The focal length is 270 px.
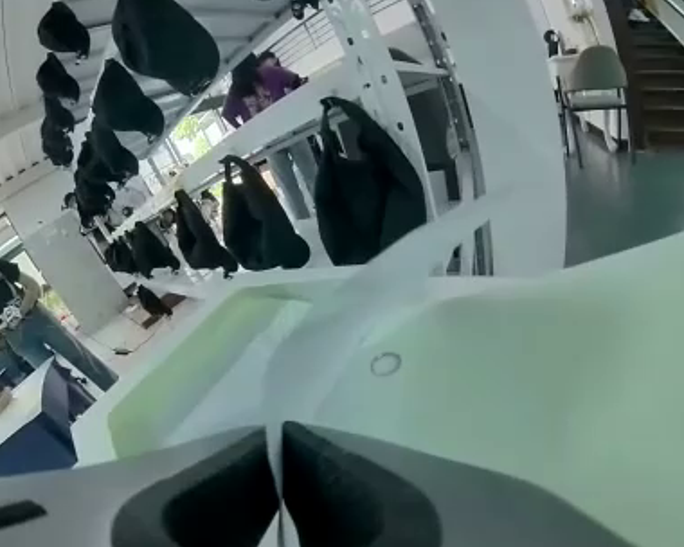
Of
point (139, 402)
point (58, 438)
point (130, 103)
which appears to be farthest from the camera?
point (58, 438)

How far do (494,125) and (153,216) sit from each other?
3.663 ft

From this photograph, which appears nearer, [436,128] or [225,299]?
[225,299]

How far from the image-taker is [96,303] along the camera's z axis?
120.71 inches

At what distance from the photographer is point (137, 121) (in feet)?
1.640

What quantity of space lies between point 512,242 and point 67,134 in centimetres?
190.6

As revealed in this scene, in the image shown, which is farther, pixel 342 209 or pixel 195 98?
pixel 195 98

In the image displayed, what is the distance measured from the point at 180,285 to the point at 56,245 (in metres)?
3.776

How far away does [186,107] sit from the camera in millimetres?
1170

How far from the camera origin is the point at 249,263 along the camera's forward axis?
50.6cm

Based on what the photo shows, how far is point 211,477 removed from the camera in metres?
0.060

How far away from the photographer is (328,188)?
0.366 metres

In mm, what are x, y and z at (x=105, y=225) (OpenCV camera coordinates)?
(-1506, -343, 1330)

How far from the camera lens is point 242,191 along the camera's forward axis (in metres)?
0.474

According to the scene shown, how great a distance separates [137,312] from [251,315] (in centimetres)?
343.5

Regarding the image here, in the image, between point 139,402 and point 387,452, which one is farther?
point 139,402

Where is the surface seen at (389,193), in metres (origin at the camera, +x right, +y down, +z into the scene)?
(0.063, -0.103, 0.352)

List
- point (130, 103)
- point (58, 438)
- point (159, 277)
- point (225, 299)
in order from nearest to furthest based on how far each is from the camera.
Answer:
point (225, 299) → point (130, 103) → point (58, 438) → point (159, 277)

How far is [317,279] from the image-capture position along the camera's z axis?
0.305 m

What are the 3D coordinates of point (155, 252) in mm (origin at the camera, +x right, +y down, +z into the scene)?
(-724, -92, 903)

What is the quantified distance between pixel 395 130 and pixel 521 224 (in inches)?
23.57

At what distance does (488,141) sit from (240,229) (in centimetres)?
65.1

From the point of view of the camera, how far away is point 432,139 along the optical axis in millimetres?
890
